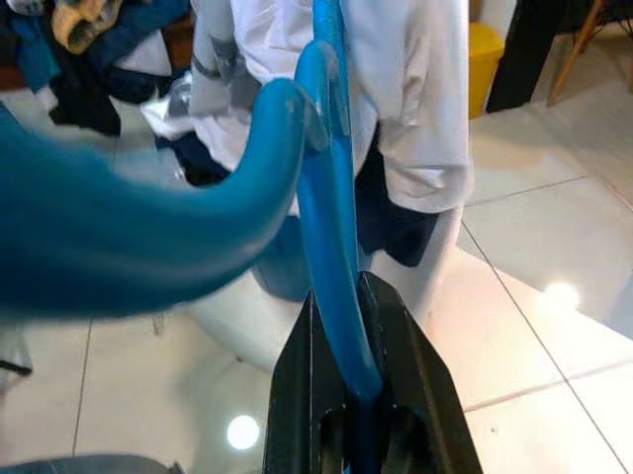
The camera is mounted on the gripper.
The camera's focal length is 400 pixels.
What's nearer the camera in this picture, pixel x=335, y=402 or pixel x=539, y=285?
Pixel x=335, y=402
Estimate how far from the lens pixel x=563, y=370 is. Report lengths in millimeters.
898 millimeters
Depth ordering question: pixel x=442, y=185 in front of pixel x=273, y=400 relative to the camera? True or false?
False
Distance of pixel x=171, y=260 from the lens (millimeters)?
54 millimeters
